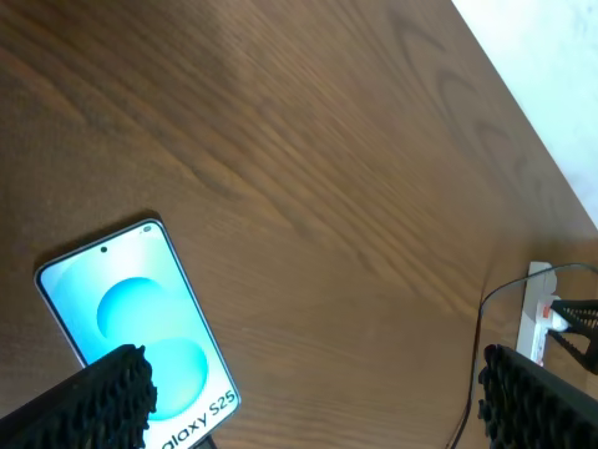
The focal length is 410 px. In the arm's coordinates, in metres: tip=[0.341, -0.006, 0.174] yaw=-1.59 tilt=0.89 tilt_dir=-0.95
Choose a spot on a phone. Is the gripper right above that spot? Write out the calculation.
Phone: pixel (115, 287)
Going straight down, the gripper lands at: (98, 291)
Error right in the picture: about 0.009 m
Error up in the picture: about 0.001 m
Picture right, in the arm's axes = (cos(yaw), sin(yaw)) = (cos(-1.59), sin(-1.59)) = (-0.019, -1.000)
Picture up, in the arm's axes = (-sin(yaw), cos(yaw)) = (1.000, -0.019)
Move = error right * picture right + error up * picture up = 0.009 * (-0.019, -1.000) + 0.001 * (1.000, -0.019) = (0.001, -0.009) m
Target = tip + move = (0.341, -0.006) + (0.001, -0.009) = (0.342, -0.015) m
Length of the move = sqrt(0.001^2 + (-0.009)^2) = 0.009 m
Lined up (within 0.02 m)? 0.009 < 0.02, so yes
